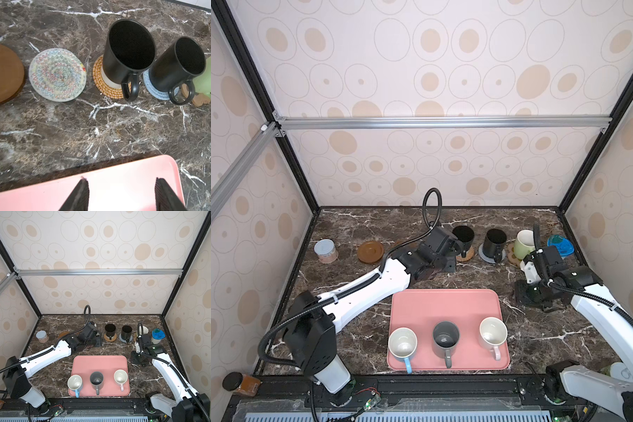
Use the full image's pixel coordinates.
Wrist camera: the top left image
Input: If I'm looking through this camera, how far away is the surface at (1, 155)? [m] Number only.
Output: 0.245
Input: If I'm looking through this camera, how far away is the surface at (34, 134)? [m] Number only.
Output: 0.262
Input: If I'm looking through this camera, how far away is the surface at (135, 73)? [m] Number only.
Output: 0.220
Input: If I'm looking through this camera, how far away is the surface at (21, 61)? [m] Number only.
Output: 0.288
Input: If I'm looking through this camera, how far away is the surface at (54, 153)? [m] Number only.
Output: 0.261
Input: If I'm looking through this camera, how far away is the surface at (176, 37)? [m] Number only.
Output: 0.406
